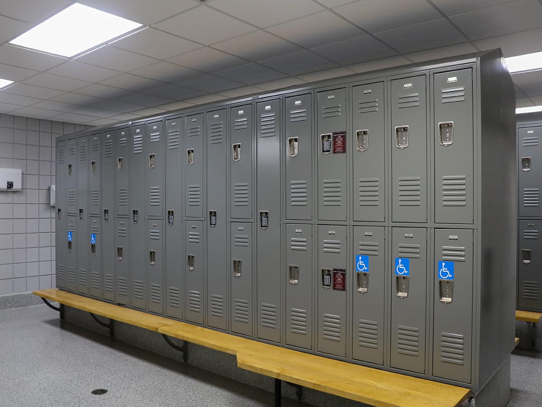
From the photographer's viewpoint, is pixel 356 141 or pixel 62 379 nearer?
pixel 356 141

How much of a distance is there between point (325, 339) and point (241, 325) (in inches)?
35.8

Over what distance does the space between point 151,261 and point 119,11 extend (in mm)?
2746

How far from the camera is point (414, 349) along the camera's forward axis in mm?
3143

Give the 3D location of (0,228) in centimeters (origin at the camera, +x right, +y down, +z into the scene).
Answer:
(-421, 39, 694)

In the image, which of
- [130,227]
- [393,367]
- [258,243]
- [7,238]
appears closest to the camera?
[393,367]

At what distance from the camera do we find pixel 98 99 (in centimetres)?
598

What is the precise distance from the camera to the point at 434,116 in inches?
121

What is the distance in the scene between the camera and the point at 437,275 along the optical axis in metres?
3.07

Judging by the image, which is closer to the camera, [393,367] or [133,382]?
[393,367]

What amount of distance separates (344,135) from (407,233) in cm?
90

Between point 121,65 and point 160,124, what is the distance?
28.8 inches

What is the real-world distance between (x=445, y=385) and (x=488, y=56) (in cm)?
225

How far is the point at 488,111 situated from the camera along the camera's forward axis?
3053 millimetres

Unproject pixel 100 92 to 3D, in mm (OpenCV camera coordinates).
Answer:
(-2145, -1395, 5605)

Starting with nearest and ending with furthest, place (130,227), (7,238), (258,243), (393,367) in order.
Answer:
1. (393,367)
2. (258,243)
3. (130,227)
4. (7,238)

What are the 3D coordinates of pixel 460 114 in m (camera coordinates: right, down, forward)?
(1.27, -0.60, 2.99)

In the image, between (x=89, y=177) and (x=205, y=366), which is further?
(x=89, y=177)

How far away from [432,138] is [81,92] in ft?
14.5

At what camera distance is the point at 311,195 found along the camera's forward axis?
3.69m

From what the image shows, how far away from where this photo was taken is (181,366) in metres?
4.49

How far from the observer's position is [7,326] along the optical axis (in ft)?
19.8

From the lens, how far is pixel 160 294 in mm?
4938
